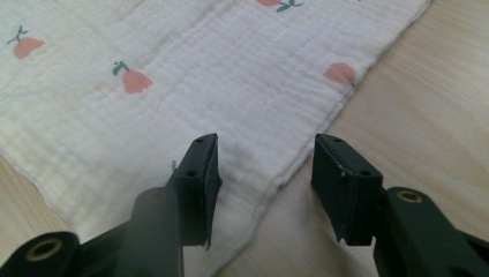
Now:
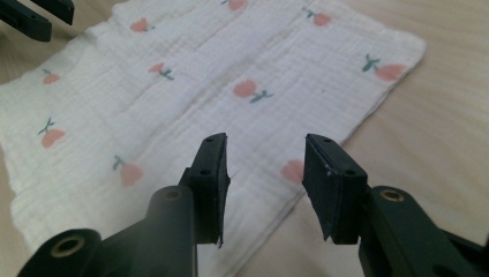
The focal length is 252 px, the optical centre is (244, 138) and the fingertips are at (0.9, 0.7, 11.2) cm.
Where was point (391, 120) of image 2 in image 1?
[403, 81]
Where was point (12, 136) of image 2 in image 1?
out of view
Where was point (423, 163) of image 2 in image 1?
[441, 132]
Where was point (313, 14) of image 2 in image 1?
out of view
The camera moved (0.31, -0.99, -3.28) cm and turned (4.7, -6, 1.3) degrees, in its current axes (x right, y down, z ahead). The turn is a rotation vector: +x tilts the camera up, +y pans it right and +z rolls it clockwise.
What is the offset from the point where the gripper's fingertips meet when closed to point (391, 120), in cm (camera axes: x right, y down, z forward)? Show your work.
In image 1: (403, 81)
Lens distortion: small
Corrected for the turn = (403, 81) rotated by (-4.7, 6, -1.3) degrees = (438, 95)
Disparity in x = 438 - 391 = 47 px
Pixels from centre = 438 - 244 = 194 px
Depth = (focal length * move right - pixels from centre * move ahead) / disparity = (252 * 0.31 - 194 * (-3.28)) / 47 = (78.12 - (-636.32)) / 47 = 714.44 / 47 = 15.2 cm
Right of the camera = (x - centre x) * depth / focal length = (391 - 244) * 15.2 / 252 = 8.9 cm
Down from the camera = (y - centre y) * depth / focal length = (120 - 138) * 15.2 / 252 = -1.1 cm
From the fingertips = (right, down, depth) - fingertips = (8.9, -1.1, 15.2) - (0.9, 0.7, 11.2) = (8.0, -1.8, 4.0) cm
Between the fingers? no
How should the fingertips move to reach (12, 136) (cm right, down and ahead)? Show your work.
In image 1: out of view, so can't triangulate
Estimated depth: about 20.0 cm
Right of the camera: about -18.6 cm
Down from the camera: about -0.1 cm
From the fingertips = (right, down, depth) - fingertips = (-18.6, -0.1, 20.0) - (0.9, 0.7, 11.2) = (-19.5, -0.8, 8.8) cm
Between the fingers? no
